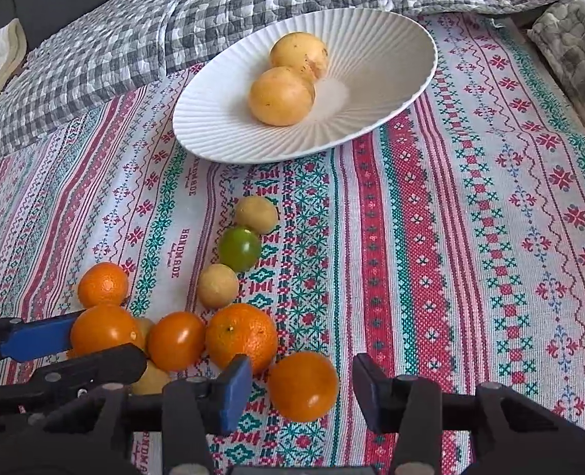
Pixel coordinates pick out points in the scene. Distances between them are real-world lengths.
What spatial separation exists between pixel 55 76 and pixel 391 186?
547mm

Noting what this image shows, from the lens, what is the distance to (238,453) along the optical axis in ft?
0.55

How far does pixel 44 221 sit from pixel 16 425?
34.2 centimetres

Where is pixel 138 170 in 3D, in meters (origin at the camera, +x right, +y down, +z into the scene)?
(-0.144, -0.065, 0.335)

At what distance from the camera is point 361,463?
147 mm

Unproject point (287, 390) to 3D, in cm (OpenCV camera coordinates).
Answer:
(-0.2, 6.1, 14.5)

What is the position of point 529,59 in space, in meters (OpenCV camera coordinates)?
(0.202, -0.161, 0.258)

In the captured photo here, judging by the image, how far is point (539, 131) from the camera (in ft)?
0.71

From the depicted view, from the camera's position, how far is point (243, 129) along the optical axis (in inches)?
11.30

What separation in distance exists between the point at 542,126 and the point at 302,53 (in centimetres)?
19.2

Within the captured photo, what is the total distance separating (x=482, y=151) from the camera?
21.5 cm

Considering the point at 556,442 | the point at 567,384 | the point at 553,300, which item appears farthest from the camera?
the point at 553,300

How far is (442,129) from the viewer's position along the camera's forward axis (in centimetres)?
24.6

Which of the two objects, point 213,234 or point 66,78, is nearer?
point 213,234

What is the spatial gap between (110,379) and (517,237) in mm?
215

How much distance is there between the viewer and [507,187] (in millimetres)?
202

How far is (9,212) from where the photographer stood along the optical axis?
1.339 ft

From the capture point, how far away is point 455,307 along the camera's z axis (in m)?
0.17

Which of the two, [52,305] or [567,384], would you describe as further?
[52,305]

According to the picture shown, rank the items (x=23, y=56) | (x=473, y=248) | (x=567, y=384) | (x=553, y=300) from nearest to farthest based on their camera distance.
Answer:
(x=567, y=384), (x=553, y=300), (x=473, y=248), (x=23, y=56)

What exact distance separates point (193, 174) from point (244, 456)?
0.22 metres

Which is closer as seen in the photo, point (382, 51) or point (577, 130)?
point (577, 130)
